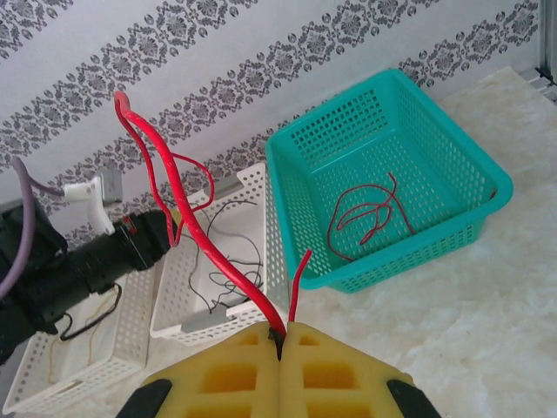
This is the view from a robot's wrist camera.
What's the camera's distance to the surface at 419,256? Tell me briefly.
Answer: Looks like 41.8cm.
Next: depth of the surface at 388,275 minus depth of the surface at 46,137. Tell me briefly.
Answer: About -21.2cm.
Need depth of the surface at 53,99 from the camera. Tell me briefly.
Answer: Depth: 60.8cm.
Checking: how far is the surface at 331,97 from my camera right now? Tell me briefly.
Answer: Roughly 62.2cm from the viewpoint.
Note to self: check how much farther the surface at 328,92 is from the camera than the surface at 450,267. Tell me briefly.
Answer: Around 18.4cm, I think.
